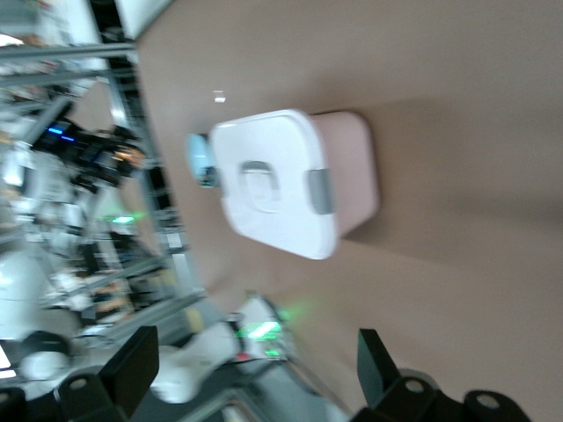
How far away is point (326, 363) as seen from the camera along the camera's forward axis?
0.916m

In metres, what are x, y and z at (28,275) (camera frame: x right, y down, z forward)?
(-0.472, 0.117, 0.623)

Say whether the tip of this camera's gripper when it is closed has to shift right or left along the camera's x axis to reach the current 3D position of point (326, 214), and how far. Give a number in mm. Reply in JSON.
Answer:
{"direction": "right", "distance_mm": 73}

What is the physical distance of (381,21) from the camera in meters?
0.480

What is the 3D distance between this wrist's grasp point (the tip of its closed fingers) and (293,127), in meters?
0.365

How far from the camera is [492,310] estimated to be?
0.488 meters

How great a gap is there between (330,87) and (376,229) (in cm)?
26.6

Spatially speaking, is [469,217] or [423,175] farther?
[423,175]

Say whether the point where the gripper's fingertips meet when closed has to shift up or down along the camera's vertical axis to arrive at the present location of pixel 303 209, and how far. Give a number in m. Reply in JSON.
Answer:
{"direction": "up", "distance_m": 0.064}

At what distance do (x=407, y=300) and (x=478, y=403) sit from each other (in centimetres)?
55.3

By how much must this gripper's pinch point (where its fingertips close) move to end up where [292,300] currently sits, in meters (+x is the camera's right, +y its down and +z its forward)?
(0.035, 0.188, 0.794)

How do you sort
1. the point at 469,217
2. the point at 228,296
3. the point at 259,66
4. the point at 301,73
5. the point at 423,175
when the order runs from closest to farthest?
1. the point at 469,217
2. the point at 423,175
3. the point at 301,73
4. the point at 259,66
5. the point at 228,296

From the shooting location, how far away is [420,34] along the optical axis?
0.445 metres

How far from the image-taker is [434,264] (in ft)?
1.778

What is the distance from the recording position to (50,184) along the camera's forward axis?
531 mm

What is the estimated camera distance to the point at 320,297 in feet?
2.754

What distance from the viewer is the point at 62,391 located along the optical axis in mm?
102

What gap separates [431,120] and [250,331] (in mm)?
818

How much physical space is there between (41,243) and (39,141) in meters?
0.177

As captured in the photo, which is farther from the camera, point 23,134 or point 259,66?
point 259,66

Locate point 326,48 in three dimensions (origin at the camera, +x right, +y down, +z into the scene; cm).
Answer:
(7.3, -27.7, 57.3)

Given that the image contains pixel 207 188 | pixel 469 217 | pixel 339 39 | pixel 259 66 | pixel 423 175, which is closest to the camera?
pixel 469 217

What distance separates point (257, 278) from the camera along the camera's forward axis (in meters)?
1.097

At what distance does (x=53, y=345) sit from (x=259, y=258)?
0.555m

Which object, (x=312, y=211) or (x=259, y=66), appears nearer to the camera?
(x=312, y=211)

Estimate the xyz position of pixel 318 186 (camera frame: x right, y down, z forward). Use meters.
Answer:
(0.048, -0.036, 0.481)

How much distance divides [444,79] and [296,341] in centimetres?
82.5
